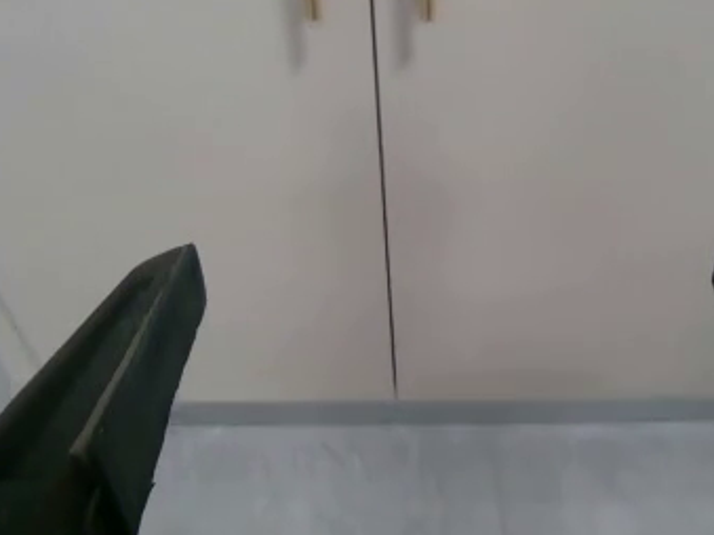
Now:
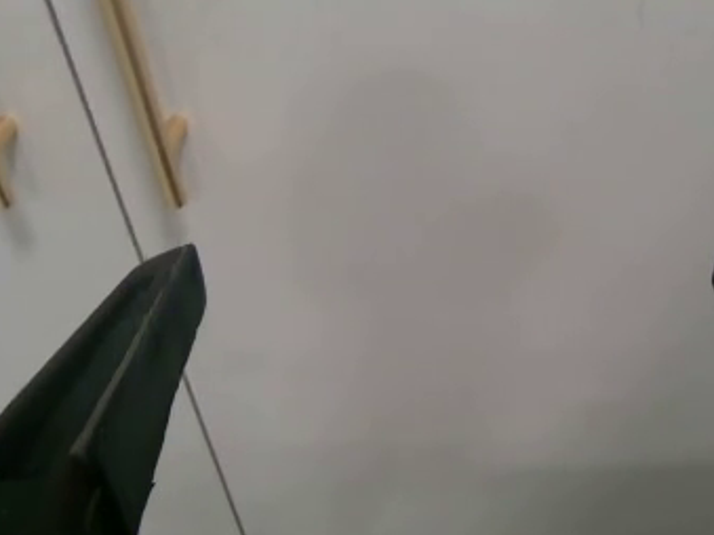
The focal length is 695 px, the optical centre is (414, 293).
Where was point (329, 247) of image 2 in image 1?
[513, 51]
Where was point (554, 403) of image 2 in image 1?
[638, 186]
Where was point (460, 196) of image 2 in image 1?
[601, 13]
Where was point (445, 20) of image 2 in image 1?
out of view
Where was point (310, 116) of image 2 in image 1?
out of view
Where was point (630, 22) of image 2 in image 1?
out of view
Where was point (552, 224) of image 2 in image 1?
[654, 35]
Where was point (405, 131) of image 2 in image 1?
out of view
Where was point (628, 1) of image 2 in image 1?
out of view
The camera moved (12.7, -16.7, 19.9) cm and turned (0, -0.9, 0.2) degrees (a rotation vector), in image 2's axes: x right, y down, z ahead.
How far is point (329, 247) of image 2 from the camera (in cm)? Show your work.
In image 1: (513, 51)
Lens distortion: small
With the camera's turn undone = (513, 51) rotated by (0, 0.9, -0.2) degrees = (523, 50)
Parallax in y = 50 − 247 = -197 px
Pixels from centre = 50 − 293 = -243 px
Depth = (focal length × move down − pixels from centre × move ahead) ÷ parallax = (695 × (-16.7) − (-243) × 19.9) ÷ (-197) = (-11606.5 − (-4835.7)) ÷ (-197) = -6770.8 ÷ (-197) = 34.4 cm
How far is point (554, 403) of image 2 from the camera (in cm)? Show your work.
In image 1: (638, 186)
Lens distortion: small
With the camera's turn undone = (638, 186) rotated by (0, 0.9, -0.2) degrees = (650, 185)
Parallax in y = 185 − 403 = -218 px
Pixels from centre = 185 − 293 = -108 px
Depth = (focal length × move down − pixels from centre × move ahead) ÷ parallax = (695 × (-16.7) − (-108) × 19.9) ÷ (-218) = (-11606.5 − (-2149.2)) ÷ (-218) = -9457.3 ÷ (-218) = 43.4 cm
